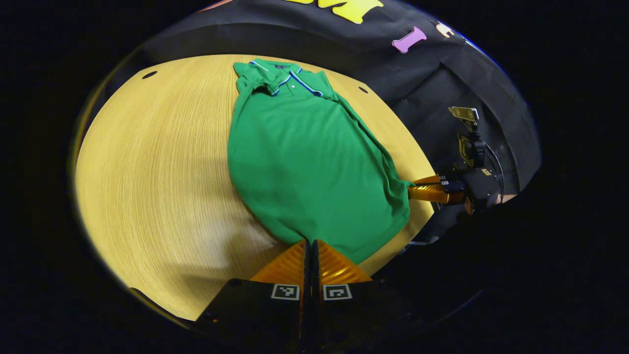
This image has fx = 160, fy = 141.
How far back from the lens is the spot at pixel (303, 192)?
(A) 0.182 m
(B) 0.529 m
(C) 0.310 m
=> A
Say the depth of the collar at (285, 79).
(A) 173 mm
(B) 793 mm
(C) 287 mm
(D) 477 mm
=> C
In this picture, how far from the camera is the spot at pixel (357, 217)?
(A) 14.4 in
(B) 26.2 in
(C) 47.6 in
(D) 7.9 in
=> D
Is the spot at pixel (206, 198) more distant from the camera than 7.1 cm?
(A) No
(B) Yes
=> B
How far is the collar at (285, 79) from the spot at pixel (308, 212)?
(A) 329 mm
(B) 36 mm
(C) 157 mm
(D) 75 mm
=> A
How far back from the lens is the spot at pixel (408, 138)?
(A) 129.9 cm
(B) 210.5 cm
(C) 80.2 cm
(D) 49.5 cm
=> D
